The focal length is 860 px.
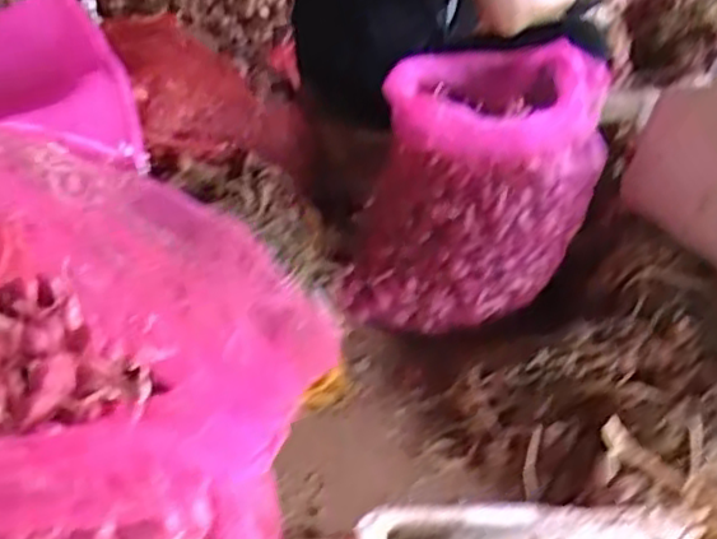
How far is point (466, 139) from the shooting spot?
126.4 cm

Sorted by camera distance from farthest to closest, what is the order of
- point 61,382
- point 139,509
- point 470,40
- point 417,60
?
point 470,40
point 417,60
point 61,382
point 139,509

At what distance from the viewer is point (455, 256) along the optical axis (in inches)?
51.54

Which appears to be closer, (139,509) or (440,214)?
(139,509)

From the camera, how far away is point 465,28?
1600 mm

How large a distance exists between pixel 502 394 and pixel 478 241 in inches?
8.90

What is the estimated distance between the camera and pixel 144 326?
2.002 ft

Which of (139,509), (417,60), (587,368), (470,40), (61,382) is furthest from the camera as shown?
(470,40)

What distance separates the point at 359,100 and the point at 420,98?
0.454 m

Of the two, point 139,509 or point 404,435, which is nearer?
point 139,509

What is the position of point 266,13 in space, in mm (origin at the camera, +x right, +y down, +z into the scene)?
(-227, -633, 2110)

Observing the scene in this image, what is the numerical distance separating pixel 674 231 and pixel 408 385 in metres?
0.528

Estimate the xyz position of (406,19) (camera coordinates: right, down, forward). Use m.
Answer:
(0.090, -0.463, 1.590)

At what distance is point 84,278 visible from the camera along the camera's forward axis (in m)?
1.061

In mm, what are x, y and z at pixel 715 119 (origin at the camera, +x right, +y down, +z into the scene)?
(563, -238, 1379)

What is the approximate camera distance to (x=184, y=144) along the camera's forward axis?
4.670 ft

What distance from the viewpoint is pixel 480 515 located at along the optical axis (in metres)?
0.524

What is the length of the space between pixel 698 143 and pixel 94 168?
37.30 inches

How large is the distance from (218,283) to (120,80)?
0.960 metres

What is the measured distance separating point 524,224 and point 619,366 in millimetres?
240

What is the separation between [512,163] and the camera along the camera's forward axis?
125.1cm

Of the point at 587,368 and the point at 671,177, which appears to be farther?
the point at 671,177

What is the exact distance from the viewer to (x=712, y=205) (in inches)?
54.63
